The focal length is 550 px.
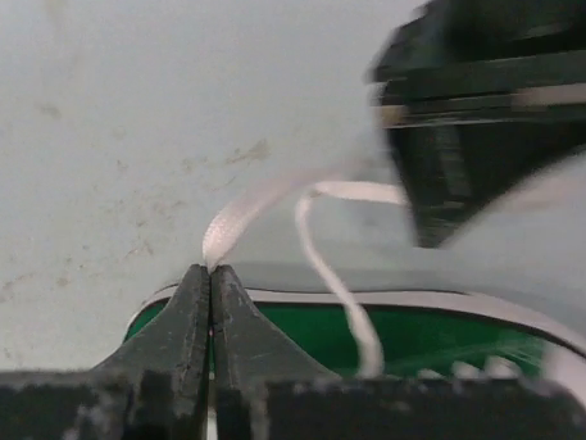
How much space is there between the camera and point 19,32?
29.4 centimetres

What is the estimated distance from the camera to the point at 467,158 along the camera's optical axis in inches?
8.73

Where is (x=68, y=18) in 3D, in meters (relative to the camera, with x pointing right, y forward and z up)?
(-0.127, 0.294, 0.114)

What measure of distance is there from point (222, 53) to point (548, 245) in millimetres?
202

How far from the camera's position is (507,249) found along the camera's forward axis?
31.3cm

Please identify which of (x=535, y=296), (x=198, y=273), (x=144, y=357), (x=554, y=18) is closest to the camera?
(x=144, y=357)

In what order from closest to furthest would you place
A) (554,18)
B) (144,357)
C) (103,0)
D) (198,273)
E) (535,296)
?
1. (144,357)
2. (198,273)
3. (554,18)
4. (103,0)
5. (535,296)

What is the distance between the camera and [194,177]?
30.6cm

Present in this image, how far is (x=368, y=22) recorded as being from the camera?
0.975ft

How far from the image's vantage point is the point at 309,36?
0.977 feet

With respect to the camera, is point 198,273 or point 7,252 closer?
point 198,273

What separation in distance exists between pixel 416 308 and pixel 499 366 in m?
0.045

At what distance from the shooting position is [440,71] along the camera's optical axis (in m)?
0.187

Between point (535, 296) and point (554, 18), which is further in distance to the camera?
point (535, 296)

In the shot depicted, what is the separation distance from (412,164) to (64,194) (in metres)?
0.194

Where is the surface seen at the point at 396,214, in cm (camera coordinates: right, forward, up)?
(5.4, 31.0, 0.3)

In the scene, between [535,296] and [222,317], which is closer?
[222,317]

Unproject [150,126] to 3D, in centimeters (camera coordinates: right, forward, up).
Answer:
(-8.1, 30.2, 5.3)

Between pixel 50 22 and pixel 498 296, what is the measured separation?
290 millimetres

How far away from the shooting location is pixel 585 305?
0.317m

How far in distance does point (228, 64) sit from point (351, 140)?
0.257 ft

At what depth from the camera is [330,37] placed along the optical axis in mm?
298

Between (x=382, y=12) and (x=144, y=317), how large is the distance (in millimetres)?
211
